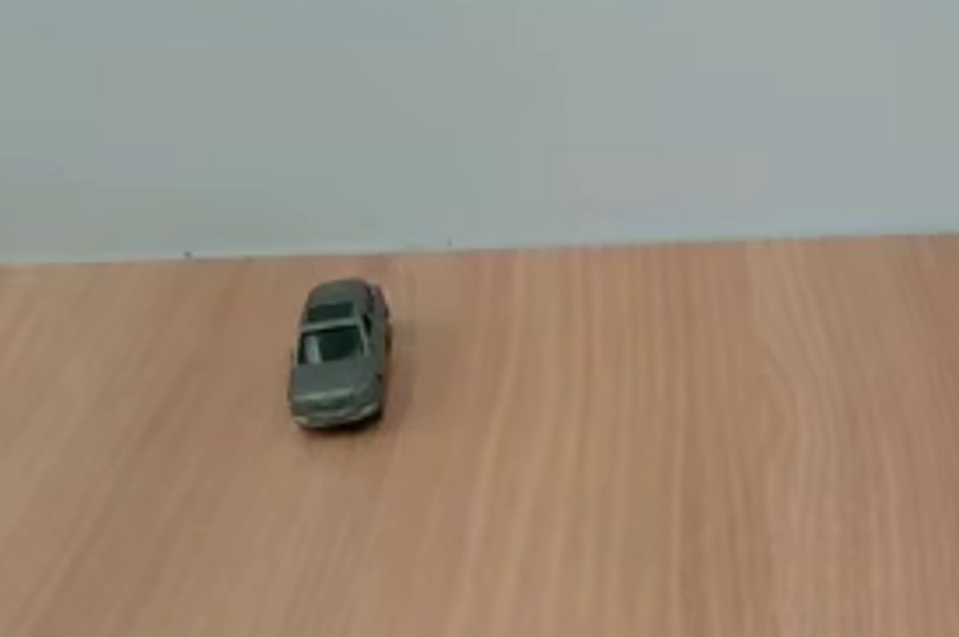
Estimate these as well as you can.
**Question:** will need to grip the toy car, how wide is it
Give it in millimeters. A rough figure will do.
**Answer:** 29 millimetres

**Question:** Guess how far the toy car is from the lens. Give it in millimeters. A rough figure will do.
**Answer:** 403 millimetres

